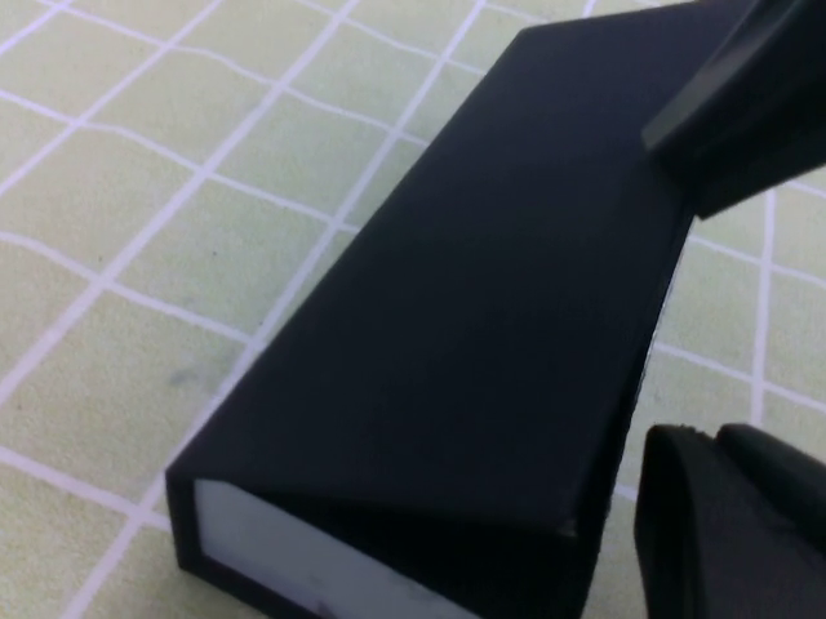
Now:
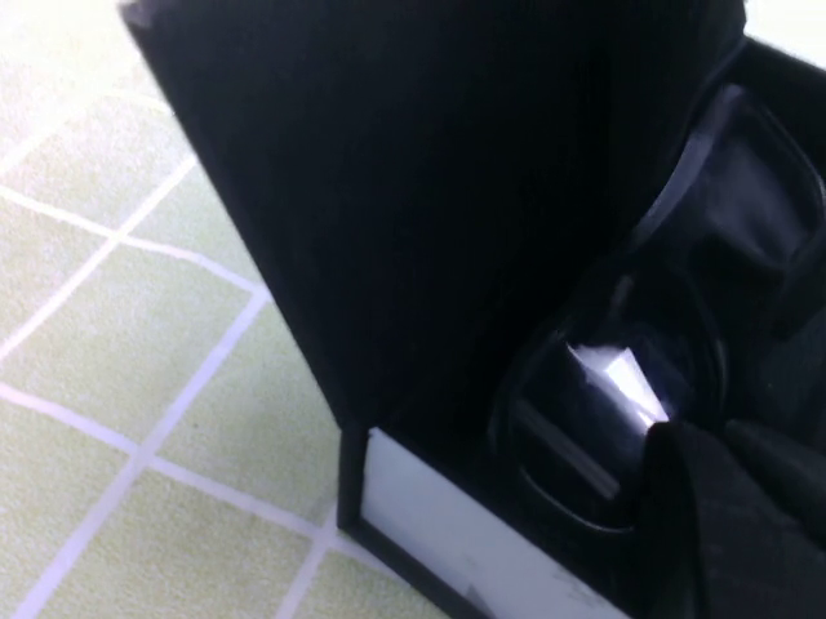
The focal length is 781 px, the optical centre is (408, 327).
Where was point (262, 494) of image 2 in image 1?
[81, 473]
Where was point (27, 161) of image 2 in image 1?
out of view
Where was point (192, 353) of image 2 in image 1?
[24, 339]
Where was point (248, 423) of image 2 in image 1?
[74, 406]
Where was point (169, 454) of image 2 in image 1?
out of view
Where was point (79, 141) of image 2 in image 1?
out of view
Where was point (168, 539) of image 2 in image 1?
out of view
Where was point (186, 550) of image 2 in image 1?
out of view
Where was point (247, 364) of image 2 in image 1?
[79, 349]
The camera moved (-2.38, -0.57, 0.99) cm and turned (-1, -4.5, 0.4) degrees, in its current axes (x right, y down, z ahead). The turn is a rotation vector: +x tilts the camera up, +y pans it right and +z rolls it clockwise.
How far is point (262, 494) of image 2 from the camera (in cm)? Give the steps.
Match in image 1: (81, 473)
Lens distortion: small
Corrected for the turn = (81, 473) rotated by (1, 4.5, -0.4) degrees = (153, 457)
Parallax in x = 153 − 262 = -109 px
Pixels from centre = 153 − 408 = -255 px
Depth = (focal length × move right − pixels from centre × move ahead) ÷ parallax = (781 × (-2.38) − (-255) × 0.99) ÷ (-109) = (-1858.78 − (-252.45)) ÷ (-109) = -1606.33 ÷ (-109) = 14.7 cm
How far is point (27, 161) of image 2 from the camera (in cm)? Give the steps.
Match in image 1: out of view, so can't triangulate
Depth ≈ 20.2 cm
